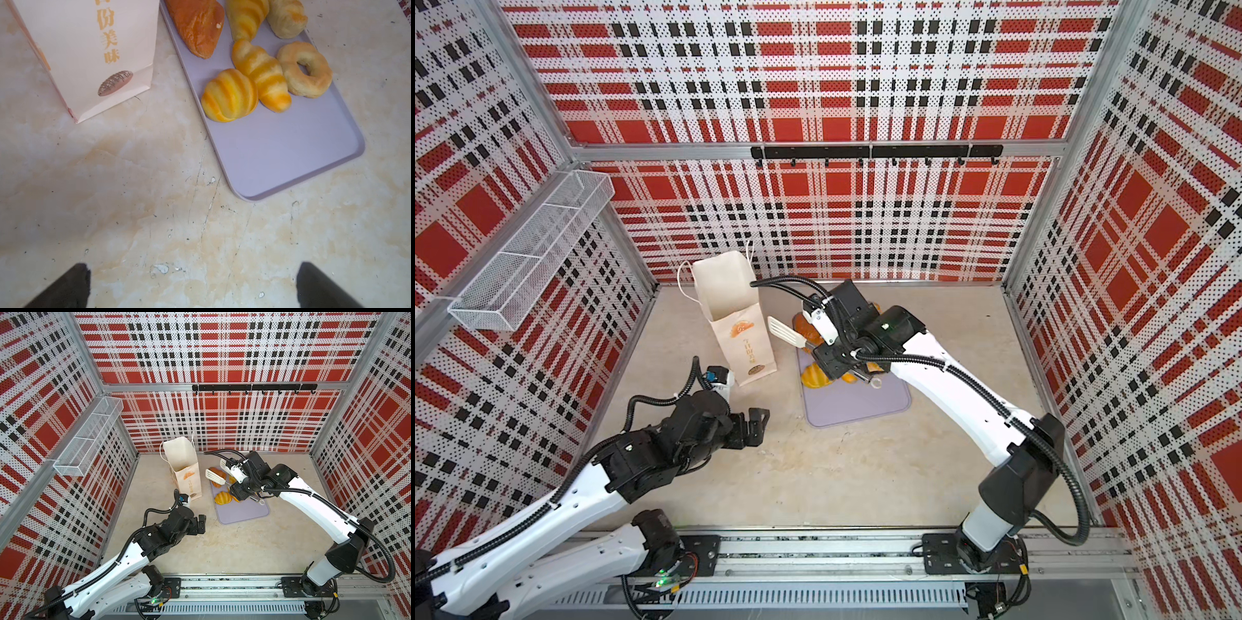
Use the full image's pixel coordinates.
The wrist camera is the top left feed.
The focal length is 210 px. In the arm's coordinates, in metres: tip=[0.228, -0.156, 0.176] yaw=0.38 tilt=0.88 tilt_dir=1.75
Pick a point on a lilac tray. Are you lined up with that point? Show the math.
Lilac tray: pixel (279, 151)
Going straight down, the gripper lands at: (156, 259)
Gap right in the image ≈ 0.179 m
Gap up in the image ≈ 0.138 m
Image right, in the arm's axes = (cos(yaw), sin(yaw)) = (cos(0.38), sin(0.38)) = (0.929, 0.371)
Image up, in the arm's axes = (-sin(yaw), cos(yaw)) = (-0.371, 0.929)
Move = gap right · image right + gap up · image up = 0.179 · (0.929, 0.371) + 0.138 · (-0.371, 0.929) = (0.115, 0.195) m
New position = tip + move = (0.228, -0.156) + (0.115, 0.195) = (0.343, 0.039) m
Length of the move = √(0.115² + 0.195²) = 0.226 m
Lined up (within 0.02 m)? 0.226 ≥ 0.02, so no
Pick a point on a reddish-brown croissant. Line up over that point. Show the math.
Reddish-brown croissant: pixel (195, 15)
Going straight down, the gripper lands at: (156, 259)
Gap right in the image ≈ 0.035 m
Gap up in the image ≈ 0.311 m
Image right, in the arm's axes = (cos(yaw), sin(yaw)) = (cos(0.38), sin(0.38)) = (0.929, 0.371)
Image up, in the arm's axes = (-sin(yaw), cos(yaw)) = (-0.371, 0.929)
Move = gap right · image right + gap up · image up = 0.035 · (0.929, 0.371) + 0.311 · (-0.371, 0.929) = (-0.083, 0.302) m
New position = tip + move = (0.228, -0.156) + (-0.083, 0.302) = (0.145, 0.146) m
Length of the move = √((-0.083)² + 0.302²) = 0.313 m
Lined up before the move (within 0.02 m)? 0.313 ≥ 0.02, so no
